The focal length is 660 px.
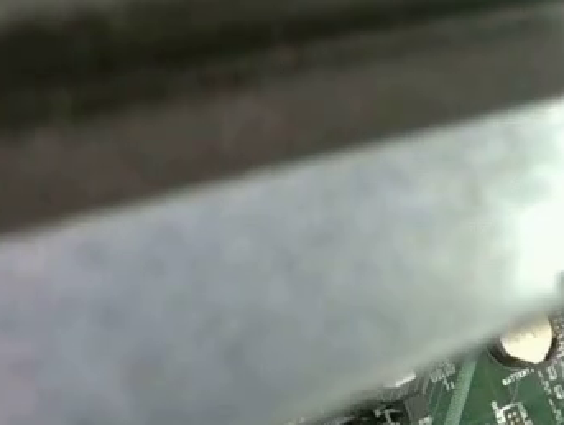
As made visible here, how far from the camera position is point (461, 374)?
0.648ft

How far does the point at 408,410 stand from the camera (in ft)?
0.552

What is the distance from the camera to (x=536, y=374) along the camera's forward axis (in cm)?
20.9

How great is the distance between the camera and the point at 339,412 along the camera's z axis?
0.567 feet
